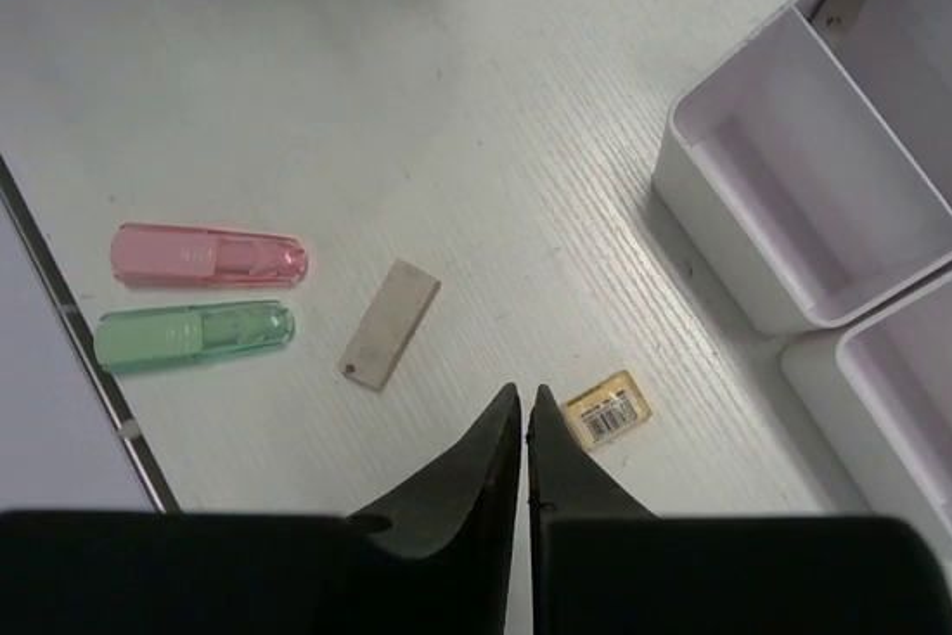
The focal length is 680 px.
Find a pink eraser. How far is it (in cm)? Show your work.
Location: (151, 255)
Endpoints: (111, 255), (305, 255)
Size in pixels = 305 - 111 = 194 px
Actual size ~ 8.5 cm
Distance = focal length * actual size / size in pixels = 680 * 8.5 / 194 = 29.8 cm
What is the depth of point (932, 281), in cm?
20.7
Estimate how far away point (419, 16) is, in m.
0.31
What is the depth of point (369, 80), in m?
0.31
